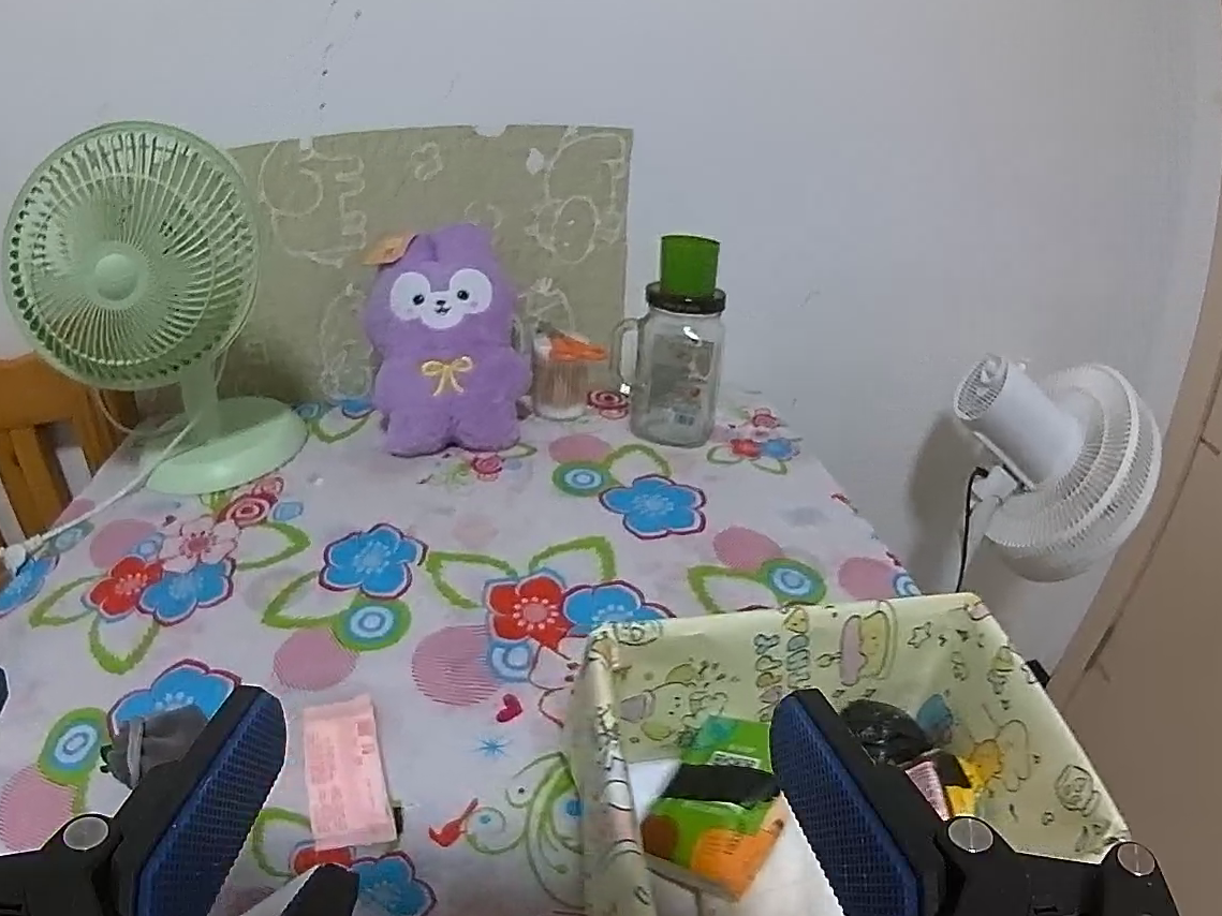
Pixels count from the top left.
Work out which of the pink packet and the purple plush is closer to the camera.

The pink packet.

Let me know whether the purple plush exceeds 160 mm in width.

no

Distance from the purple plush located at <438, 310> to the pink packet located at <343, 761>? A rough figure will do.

~400 mm

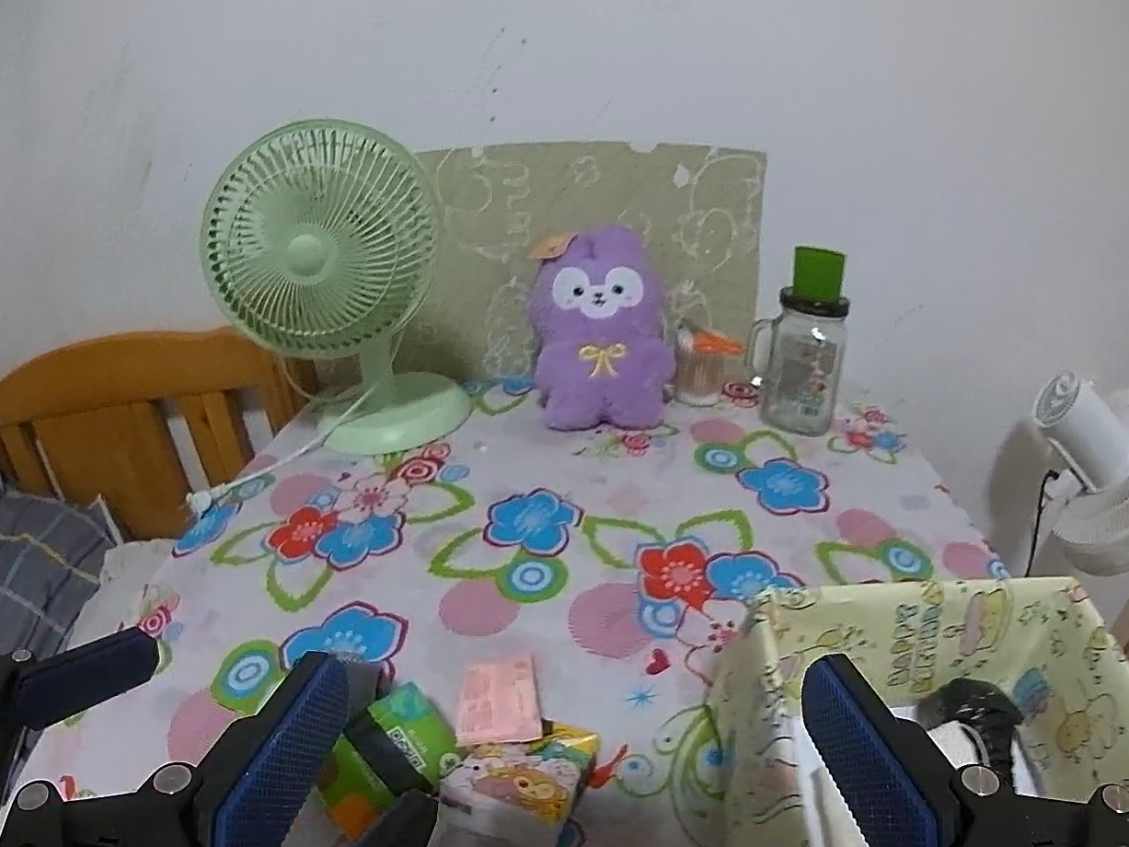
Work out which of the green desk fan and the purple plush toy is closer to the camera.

The green desk fan.

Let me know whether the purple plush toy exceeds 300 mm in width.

no

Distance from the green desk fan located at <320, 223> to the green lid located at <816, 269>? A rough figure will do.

~442 mm

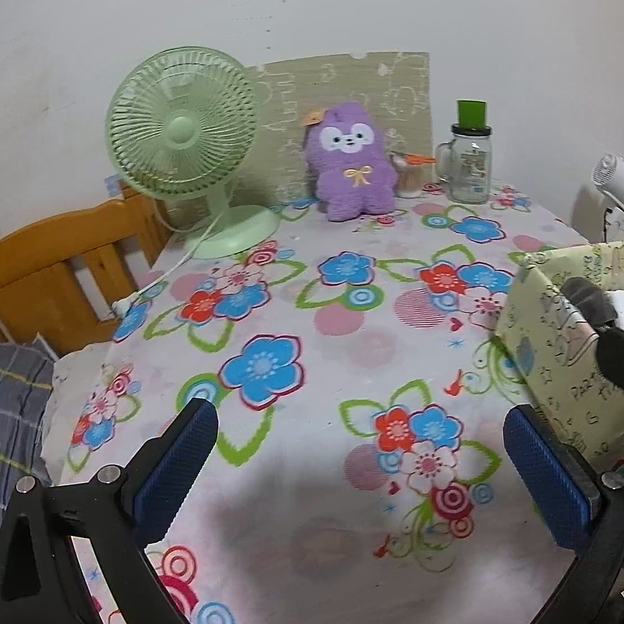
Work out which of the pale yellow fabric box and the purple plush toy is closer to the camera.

The pale yellow fabric box.

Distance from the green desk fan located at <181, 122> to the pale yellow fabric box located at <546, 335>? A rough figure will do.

~445 mm

